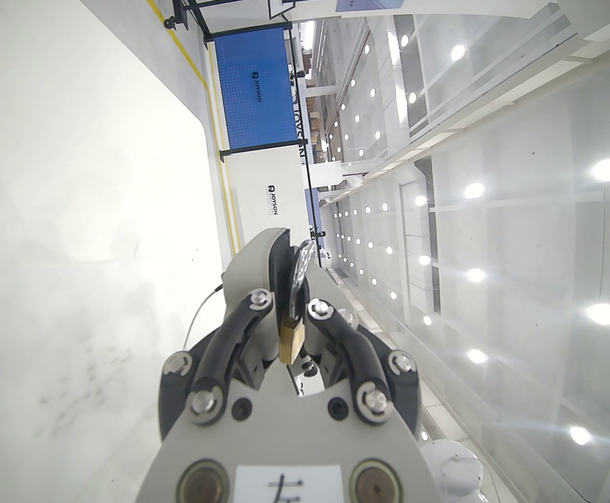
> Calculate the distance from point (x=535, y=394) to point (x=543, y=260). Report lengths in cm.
320
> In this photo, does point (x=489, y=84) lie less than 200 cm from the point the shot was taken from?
Nope
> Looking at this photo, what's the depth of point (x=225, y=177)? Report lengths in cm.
314
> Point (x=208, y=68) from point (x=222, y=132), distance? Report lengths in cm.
79
